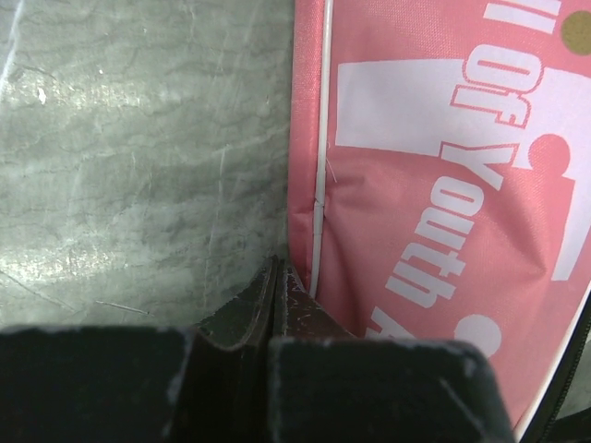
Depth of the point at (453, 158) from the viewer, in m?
Around 0.111 m.
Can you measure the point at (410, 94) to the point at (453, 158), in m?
Around 0.025 m.
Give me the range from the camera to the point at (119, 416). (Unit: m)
Around 0.030 m.
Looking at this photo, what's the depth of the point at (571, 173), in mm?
Around 103 mm.
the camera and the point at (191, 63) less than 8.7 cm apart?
No.
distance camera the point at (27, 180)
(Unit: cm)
Around 11.9 cm.
